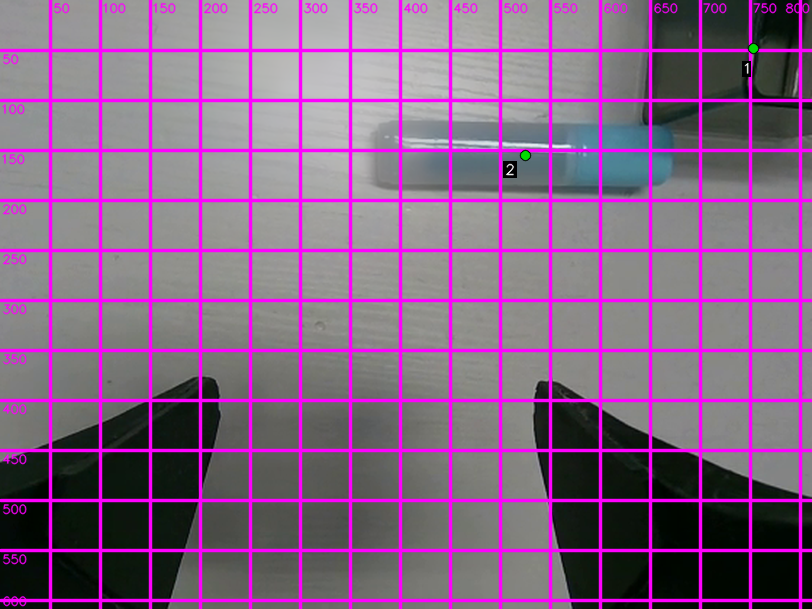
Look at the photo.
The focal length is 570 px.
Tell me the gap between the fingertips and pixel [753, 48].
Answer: Approximately 158 mm.
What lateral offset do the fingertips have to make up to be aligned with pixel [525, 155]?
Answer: 55 mm right.
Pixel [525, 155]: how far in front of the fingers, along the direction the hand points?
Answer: Approximately 107 mm.
